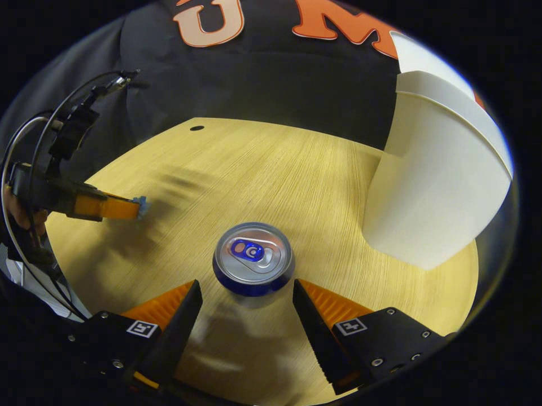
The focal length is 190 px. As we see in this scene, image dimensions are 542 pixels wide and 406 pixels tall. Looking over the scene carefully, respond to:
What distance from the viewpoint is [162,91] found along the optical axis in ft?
1.734

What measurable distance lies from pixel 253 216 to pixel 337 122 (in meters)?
0.474

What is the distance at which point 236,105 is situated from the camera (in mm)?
587

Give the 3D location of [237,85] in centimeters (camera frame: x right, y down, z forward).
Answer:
(-9.9, -47.7, 50.8)

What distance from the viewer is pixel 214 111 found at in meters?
0.625

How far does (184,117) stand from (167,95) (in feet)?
0.495

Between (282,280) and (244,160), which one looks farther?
(244,160)

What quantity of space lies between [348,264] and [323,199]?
0.467 ft

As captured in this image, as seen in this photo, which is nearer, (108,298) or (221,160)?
(108,298)

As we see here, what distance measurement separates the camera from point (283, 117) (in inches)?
22.91

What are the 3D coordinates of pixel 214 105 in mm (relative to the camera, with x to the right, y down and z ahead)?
(-206, -447, 597)

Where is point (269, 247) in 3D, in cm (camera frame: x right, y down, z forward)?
(0.0, 3.9, 13.8)

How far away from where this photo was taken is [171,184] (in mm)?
340

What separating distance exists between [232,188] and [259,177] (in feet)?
0.203

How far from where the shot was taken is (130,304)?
159mm

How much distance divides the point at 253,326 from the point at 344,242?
19.3 centimetres

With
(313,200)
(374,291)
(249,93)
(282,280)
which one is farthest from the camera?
(249,93)

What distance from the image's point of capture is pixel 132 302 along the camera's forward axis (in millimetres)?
162

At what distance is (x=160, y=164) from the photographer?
0.395 metres

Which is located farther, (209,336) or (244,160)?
(244,160)

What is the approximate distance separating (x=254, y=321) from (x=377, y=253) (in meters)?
0.222

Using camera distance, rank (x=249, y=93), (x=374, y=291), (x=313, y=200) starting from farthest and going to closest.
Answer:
(x=249, y=93)
(x=313, y=200)
(x=374, y=291)

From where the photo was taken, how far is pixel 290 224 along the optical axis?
11.25 inches
